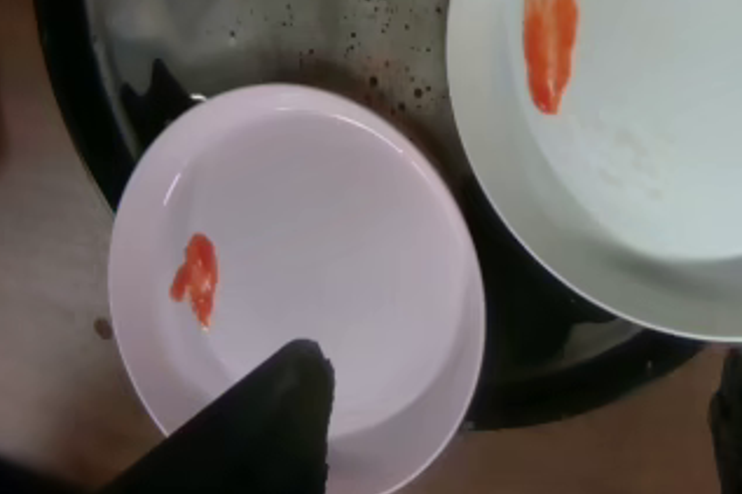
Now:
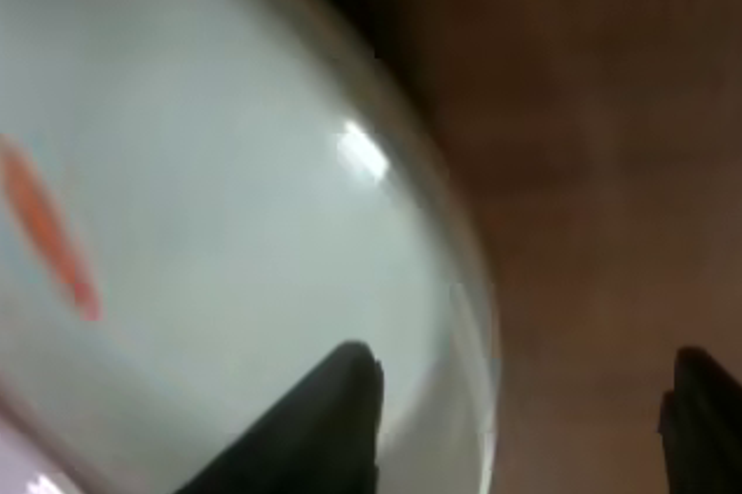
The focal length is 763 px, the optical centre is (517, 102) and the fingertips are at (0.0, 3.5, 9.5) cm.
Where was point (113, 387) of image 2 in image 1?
[535, 170]
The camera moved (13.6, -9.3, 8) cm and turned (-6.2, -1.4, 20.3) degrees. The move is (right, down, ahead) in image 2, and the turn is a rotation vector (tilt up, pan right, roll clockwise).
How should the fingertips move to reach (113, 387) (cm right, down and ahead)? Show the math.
In image 1: (535, 170)
Lens distortion: small
With the camera's turn undone = (535, 170) rotated by (6.2, 1.4, -20.3) degrees = (561, 75)
Shift in x = 561 - 113 = 448 px
Pixels from centre = 561 - 517 = 44 px
Depth = (focal length × move right - pixels from centre × move ahead) / shift = (763 × 13.6 - 44 × 8) / 448 = (10376.8 - 352) / 448 = 10024.8 / 448 = 22.4 cm
Right of the camera = (x - centre x) × depth / focal length = (113 - 517) × 22.4 / 763 = -11.9 cm
Down from the camera = (y - centre y) × depth / focal length = (387 - 102) × 22.4 / 763 = 8.4 cm
Offset = (right, down, depth) - fingertips = (-11.9, 8.4, 22.4) - (0.0, 3.5, 9.5) = (-11.9, 4.9, 12.9) cm
Is that point where the fingertips would close? no
